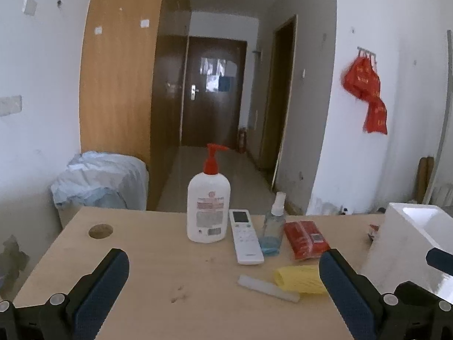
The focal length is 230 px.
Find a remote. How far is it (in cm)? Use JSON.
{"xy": [249, 254], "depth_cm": 39.9}
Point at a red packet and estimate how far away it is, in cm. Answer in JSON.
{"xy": [309, 244], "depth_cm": 41.0}
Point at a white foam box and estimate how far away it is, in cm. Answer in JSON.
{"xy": [411, 229], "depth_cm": 24.6}
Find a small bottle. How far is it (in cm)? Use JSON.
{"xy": [272, 236], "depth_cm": 41.0}
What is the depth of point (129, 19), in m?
1.157
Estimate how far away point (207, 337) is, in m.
0.250
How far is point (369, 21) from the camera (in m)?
1.158
